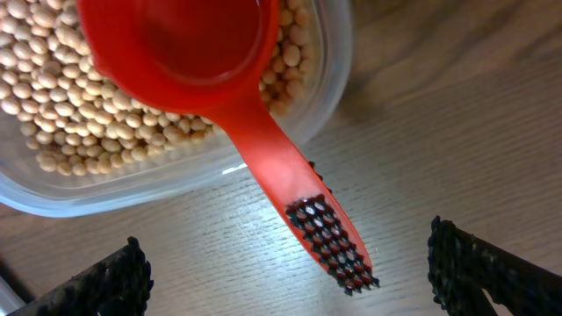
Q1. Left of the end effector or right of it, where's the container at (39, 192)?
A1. left

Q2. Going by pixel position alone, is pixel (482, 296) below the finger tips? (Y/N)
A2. Y

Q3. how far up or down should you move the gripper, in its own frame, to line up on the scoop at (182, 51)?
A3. up: 2.5 in

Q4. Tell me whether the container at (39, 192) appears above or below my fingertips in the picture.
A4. above

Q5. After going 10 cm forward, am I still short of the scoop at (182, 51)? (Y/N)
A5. N

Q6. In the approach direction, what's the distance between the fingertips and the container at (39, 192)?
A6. ~1.2 in

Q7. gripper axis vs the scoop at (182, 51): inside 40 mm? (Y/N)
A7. N

